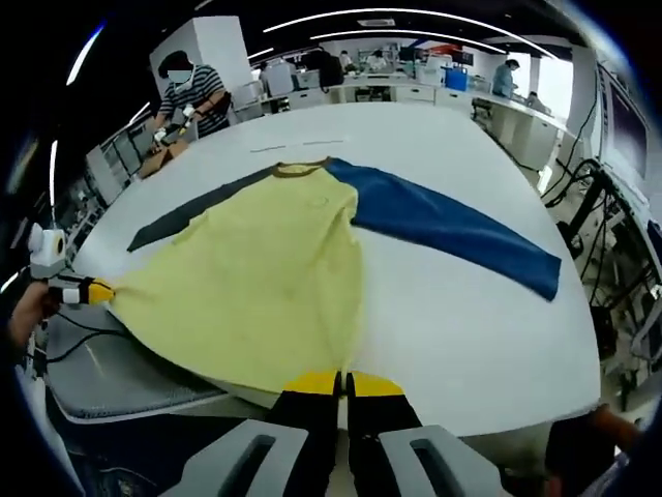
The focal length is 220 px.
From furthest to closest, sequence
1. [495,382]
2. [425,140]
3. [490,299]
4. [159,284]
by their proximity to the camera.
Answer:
1. [425,140]
2. [159,284]
3. [490,299]
4. [495,382]

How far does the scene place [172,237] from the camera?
0.359 metres

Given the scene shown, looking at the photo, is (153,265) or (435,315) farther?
(153,265)

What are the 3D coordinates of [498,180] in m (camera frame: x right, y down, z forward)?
(0.305, -0.167, 0.314)

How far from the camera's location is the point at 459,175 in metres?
0.335

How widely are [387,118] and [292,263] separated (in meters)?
0.653

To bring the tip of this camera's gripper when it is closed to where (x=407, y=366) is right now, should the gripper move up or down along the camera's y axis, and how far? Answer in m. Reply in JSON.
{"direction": "down", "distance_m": 0.029}

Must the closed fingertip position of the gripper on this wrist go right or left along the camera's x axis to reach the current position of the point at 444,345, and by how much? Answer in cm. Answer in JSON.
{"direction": "right", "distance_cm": 8.3}

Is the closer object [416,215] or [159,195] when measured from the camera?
[416,215]

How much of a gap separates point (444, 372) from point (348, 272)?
0.138 metres

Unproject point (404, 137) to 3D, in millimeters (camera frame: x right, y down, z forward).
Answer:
(172, -340, 479)

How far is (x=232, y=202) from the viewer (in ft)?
1.213

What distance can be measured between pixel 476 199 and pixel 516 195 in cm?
10.5

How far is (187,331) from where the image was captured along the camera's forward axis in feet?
0.667

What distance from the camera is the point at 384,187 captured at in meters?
0.333

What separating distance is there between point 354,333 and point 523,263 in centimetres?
22.5

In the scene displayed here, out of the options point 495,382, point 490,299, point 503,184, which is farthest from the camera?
point 503,184

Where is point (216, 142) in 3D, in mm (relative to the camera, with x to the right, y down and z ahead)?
(-587, -604, 808)

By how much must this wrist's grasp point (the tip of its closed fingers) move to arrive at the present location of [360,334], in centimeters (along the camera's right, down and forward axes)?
(0.8, 0.5, 6.4)

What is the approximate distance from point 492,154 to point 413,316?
0.493 metres

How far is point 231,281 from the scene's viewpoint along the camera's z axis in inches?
9.71

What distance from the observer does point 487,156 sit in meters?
0.384

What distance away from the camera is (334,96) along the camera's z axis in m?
2.040

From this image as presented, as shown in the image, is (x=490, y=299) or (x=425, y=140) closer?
(x=490, y=299)

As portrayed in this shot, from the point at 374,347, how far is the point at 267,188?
13.36 inches

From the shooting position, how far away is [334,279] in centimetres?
23.0

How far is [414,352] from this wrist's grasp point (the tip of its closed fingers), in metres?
0.075
